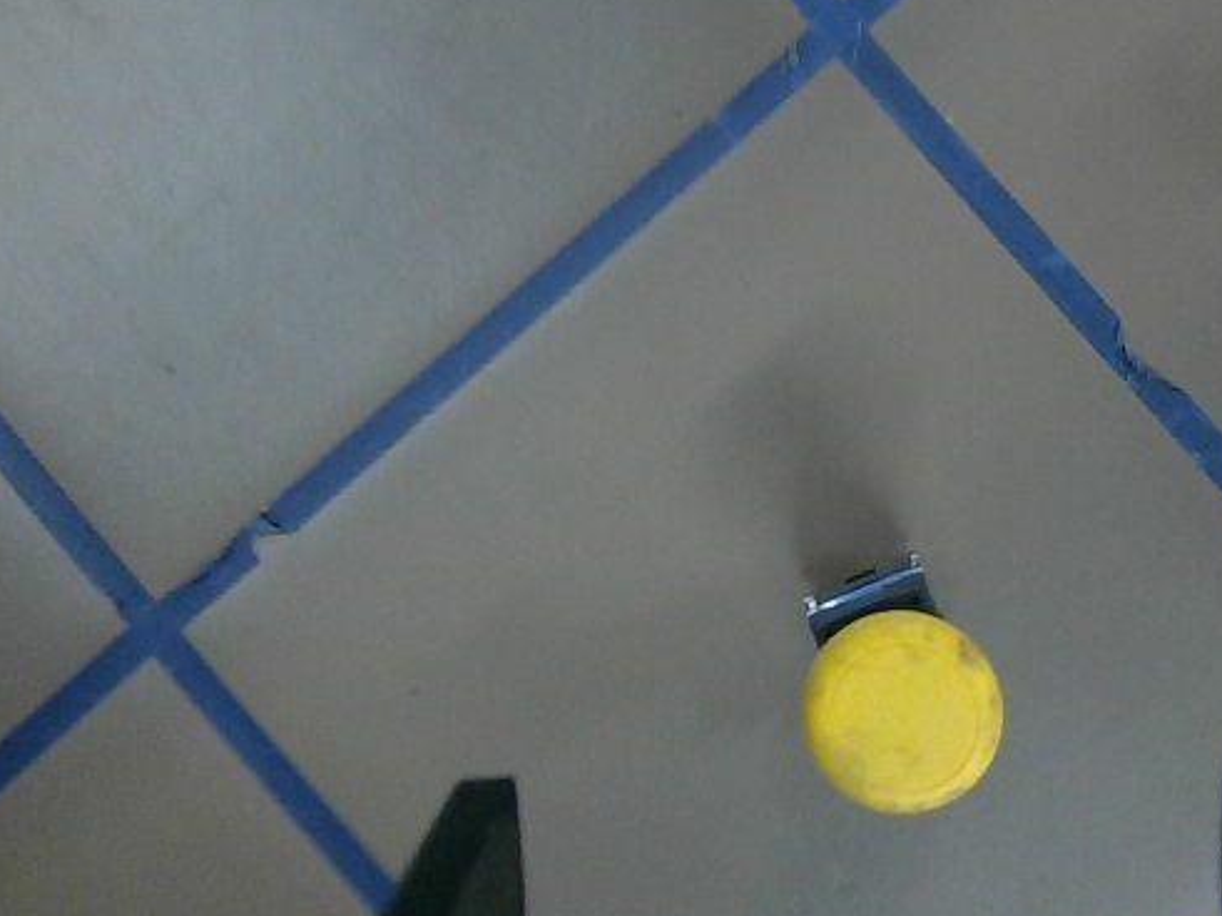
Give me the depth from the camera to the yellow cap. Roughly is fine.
around 23 centimetres

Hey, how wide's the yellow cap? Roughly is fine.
around 4 centimetres

